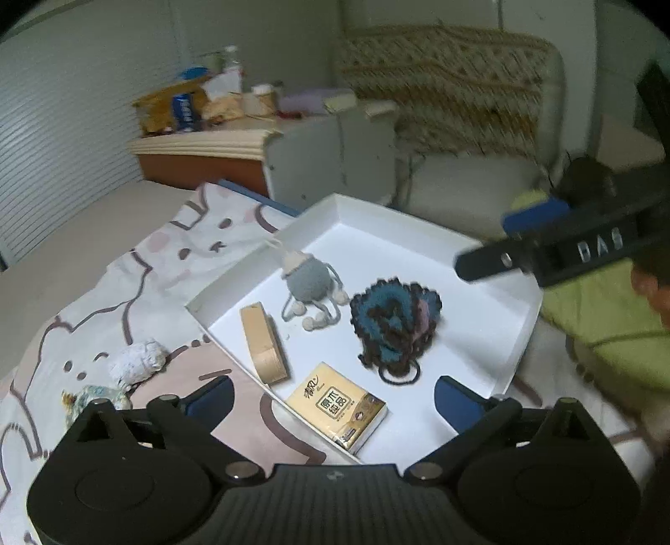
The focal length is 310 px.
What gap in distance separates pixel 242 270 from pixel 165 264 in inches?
7.53

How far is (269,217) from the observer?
1.558 ft

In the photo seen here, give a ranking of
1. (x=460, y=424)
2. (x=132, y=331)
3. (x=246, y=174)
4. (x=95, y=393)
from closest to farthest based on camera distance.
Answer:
(x=460, y=424), (x=95, y=393), (x=132, y=331), (x=246, y=174)

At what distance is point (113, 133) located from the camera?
76.5 cm

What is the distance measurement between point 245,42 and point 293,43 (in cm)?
29.1

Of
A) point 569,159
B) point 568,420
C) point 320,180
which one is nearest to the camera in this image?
point 568,420

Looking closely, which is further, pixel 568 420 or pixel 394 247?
pixel 394 247

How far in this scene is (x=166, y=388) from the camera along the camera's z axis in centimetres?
30.4

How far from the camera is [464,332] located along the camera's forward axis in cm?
31.1

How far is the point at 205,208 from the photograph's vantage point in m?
0.524

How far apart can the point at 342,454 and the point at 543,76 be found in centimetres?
141.3

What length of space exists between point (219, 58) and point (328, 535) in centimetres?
135.0

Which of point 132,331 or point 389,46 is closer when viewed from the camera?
point 132,331

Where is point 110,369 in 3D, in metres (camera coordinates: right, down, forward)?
(-0.261, 0.075, 0.292)

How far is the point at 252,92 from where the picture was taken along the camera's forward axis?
1.971 ft

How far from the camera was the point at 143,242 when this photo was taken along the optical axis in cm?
50.6

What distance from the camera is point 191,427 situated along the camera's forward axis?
7.9 cm

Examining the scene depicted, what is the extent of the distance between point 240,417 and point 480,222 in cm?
79.6

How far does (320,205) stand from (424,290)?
0.216 m

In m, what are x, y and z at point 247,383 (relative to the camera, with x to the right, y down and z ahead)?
(-0.088, 0.080, 0.303)

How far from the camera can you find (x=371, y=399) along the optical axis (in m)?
0.250

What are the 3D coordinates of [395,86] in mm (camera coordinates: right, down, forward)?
(306, -1069, 1231)

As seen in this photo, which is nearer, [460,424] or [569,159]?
[460,424]
